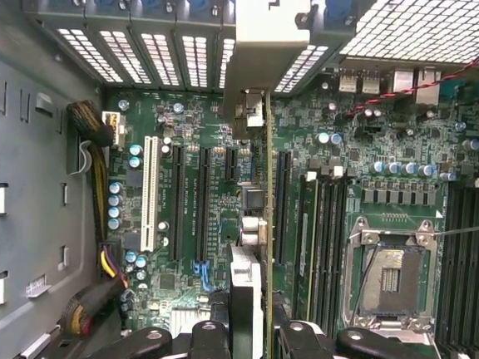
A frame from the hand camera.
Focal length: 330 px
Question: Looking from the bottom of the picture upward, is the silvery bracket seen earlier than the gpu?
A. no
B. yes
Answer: A.

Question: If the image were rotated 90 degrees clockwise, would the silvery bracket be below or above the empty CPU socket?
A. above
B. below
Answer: A.

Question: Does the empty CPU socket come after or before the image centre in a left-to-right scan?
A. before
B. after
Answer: B.

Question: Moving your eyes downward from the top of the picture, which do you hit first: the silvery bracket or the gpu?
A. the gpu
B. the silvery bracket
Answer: B.

